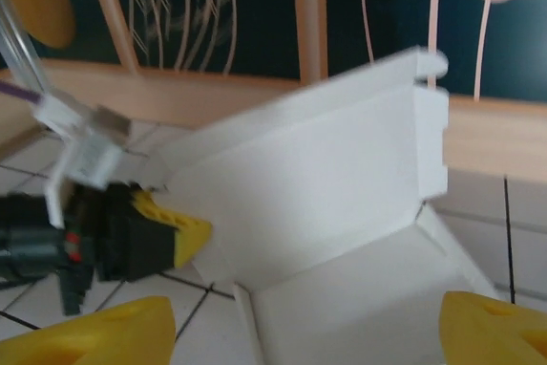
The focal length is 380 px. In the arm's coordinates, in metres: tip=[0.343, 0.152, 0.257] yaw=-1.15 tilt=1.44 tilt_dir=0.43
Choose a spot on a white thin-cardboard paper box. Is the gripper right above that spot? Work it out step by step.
White thin-cardboard paper box: at (312, 182)
Where the gripper would land: below the image
Offset right in the image ≈ 0.002 m
Offset up in the image ≈ 0.204 m
Image right, in the arm's axes = (cos(yaw), sin(yaw)) = (cos(-1.15), sin(-1.15)) = (0.408, -0.913)
Image up, in the arm's axes = (-sin(yaw), cos(yaw)) = (0.913, 0.408)
Move = offset right × image right + offset up × image up = 0.002 × (0.408, -0.913) + 0.204 × (0.913, 0.408) = (0.187, 0.081) m
New position = tip + move = (0.343, 0.152) + (0.187, 0.081) = (0.530, 0.233) m
Length of the move = √(0.187² + 0.081²) = 0.204 m
Lined up (within 0.02 m)? 0.204 ≥ 0.02, so no
